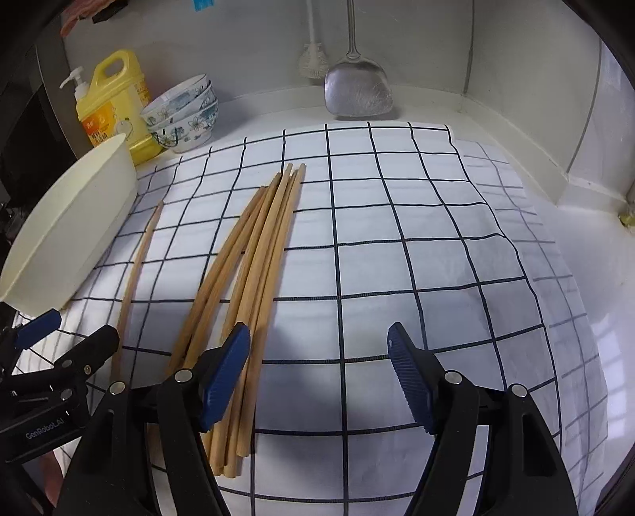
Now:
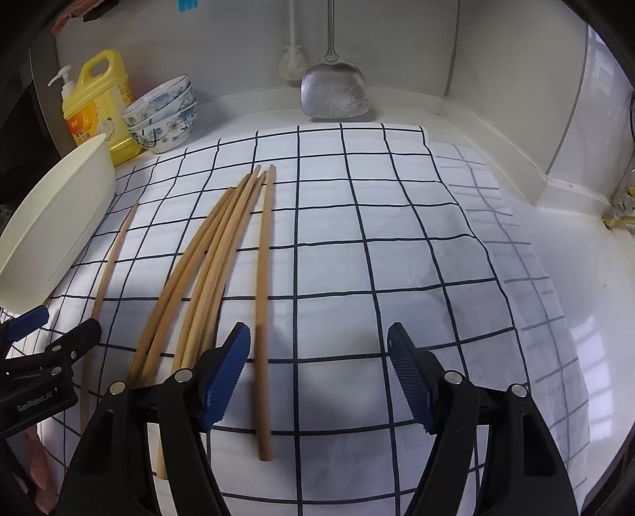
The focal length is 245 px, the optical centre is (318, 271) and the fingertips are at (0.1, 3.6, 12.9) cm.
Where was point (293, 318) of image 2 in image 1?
[338, 318]
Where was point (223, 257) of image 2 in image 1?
[263, 257]
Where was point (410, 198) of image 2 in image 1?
[441, 197]
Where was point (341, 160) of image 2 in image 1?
[372, 159]
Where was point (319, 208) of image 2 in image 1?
[356, 208]
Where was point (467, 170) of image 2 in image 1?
[492, 168]
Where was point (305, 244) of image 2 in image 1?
[345, 244]
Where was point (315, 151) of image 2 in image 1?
[345, 149]
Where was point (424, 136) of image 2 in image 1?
[450, 135]
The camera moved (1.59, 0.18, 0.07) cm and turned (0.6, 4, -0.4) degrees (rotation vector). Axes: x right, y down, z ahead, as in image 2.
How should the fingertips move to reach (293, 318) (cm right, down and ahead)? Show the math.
Match in image 1: (338, 318)
Lens distortion: small
With the camera's turn undone = (338, 318) rotated by (-0.6, -4, 0.4) degrees = (321, 321)
Disparity in x = 321 - 293 = 28 px
Pixels from centre = 321 - 318 = 3 px
Depth = (focal length · move right - pixels from centre · move ahead) / disparity = (245 · 1.59 - 3 · 0.07) / 28 = (389.55 - 0.21) / 28 = 389.34 / 28 = 13.9 cm
Right of the camera = (x - centre x) · depth / focal length = (293 - 318) · 13.9 / 245 = -1.4 cm
Down from the camera = (y - centre y) · depth / focal length = (318 - 271) · 13.9 / 245 = 2.7 cm
Offset = (right, down, depth) - fingertips = (-1.4, 2.7, 13.9) - (0.1, 3.6, 12.9) = (-1.5, -0.9, 1.0) cm
Would closing now pinch that exact spot? maybe
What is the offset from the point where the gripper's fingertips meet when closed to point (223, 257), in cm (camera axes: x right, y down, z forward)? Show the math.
Match in image 1: (263, 257)
Lens distortion: too large to triangulate
Depth by eye ≈ 15.9 cm
Right of the camera ≈ -6.6 cm
Down from the camera ≈ -0.9 cm
Offset = (right, down, depth) - fingertips = (-6.6, -0.9, 15.9) - (0.1, 3.6, 12.9) = (-6.7, -4.5, 3.0) cm
Would closing now pinch that exact spot? no
